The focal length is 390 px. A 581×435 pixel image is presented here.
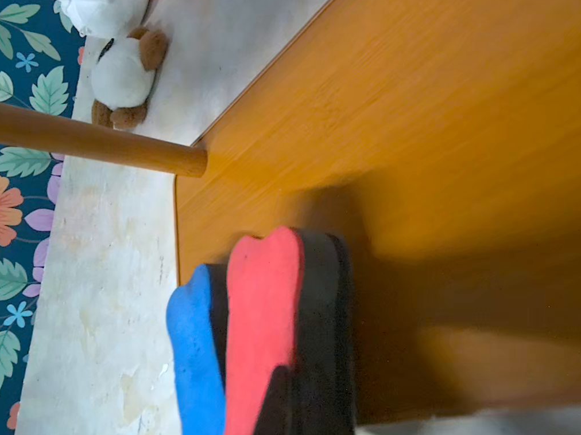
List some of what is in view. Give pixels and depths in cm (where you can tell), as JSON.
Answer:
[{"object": "red eraser", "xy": [262, 336], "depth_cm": 10.6}, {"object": "blue eraser", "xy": [196, 378]}]

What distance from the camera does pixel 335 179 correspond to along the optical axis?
137 mm

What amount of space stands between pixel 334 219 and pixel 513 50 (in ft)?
0.232

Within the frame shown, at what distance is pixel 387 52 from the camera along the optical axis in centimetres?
12.6

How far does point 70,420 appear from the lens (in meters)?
0.344

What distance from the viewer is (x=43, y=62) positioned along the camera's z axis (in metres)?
0.583

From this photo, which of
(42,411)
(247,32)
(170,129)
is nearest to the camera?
(247,32)

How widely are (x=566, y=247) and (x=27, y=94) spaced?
0.698 metres

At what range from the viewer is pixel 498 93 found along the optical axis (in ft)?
0.324

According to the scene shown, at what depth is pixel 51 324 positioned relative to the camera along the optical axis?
43.9 cm

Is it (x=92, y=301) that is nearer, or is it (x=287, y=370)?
(x=287, y=370)

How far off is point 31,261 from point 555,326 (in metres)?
0.670

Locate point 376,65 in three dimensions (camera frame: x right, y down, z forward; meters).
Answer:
(0.030, -0.050, 0.129)

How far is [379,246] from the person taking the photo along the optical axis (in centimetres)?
12.2

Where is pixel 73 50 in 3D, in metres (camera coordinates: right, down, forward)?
(-0.362, -0.262, 0.609)

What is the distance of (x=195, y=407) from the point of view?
146mm

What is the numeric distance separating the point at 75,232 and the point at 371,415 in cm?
39.6

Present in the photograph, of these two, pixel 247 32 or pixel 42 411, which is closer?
pixel 247 32
